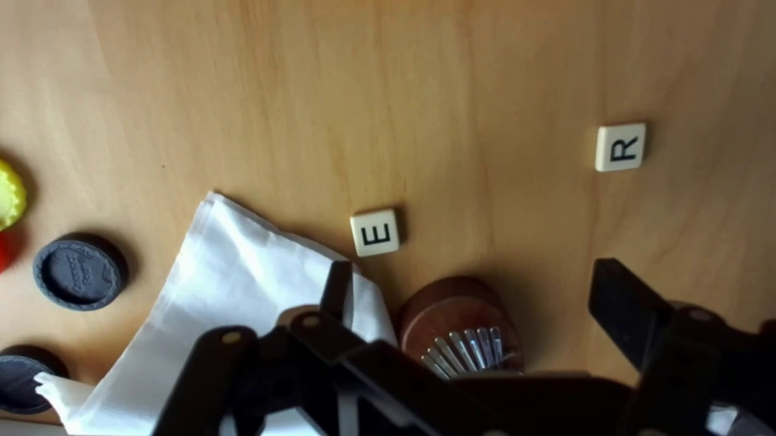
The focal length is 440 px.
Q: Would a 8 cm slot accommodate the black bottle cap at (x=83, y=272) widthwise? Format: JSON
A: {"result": true}
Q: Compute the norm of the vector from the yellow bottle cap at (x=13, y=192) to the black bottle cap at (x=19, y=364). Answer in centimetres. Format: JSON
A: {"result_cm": 7.8}
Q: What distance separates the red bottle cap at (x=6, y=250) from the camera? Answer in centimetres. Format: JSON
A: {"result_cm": 17.3}
